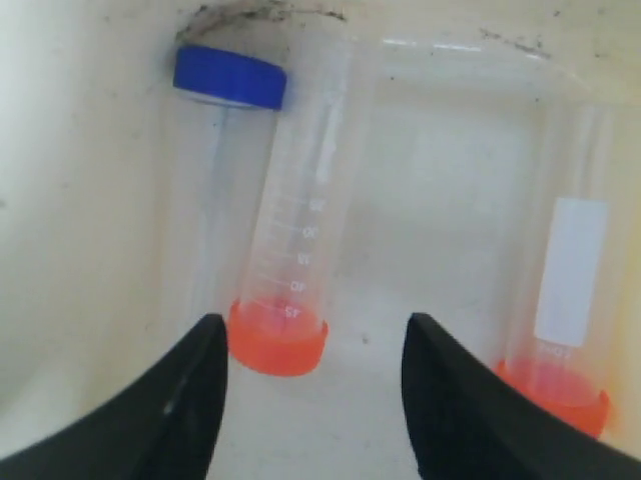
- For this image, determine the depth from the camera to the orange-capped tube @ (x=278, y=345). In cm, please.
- 15.8 centimeters
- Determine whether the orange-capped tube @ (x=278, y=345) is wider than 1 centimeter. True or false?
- true
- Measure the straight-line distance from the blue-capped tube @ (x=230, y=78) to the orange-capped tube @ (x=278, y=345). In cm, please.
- 8.3 centimeters
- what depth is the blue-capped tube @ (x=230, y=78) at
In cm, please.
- 14.0 centimeters
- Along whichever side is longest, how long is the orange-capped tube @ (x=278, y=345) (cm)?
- 11.4 centimeters
